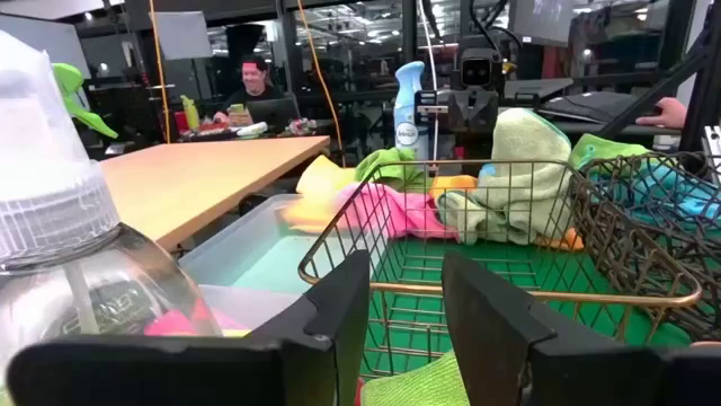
**Question:** Given the gripper's current pointing direction, how far ahead of the fingertips is the lime green towel at (429, 387)?
**Answer:** 2.4 in

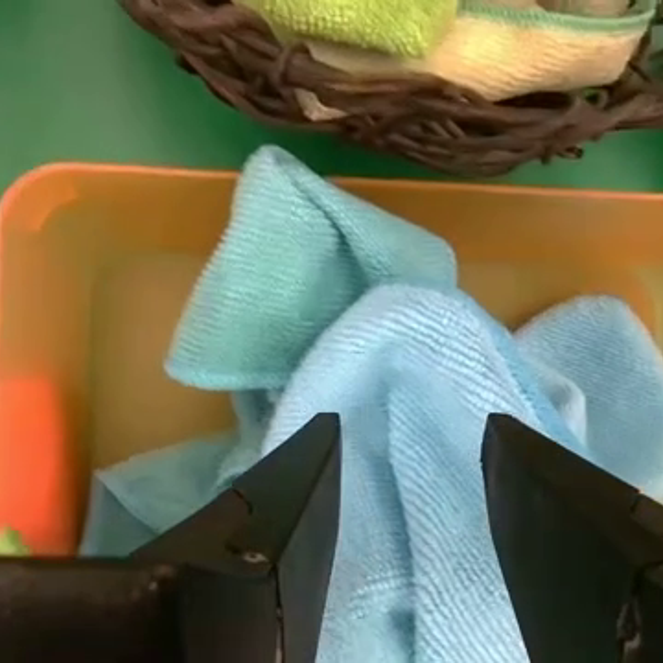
**Question:** Given the gripper's current pointing direction, how far ahead of the fingertips is the blue towel at (341, 330)?
**Answer:** 1.5 in

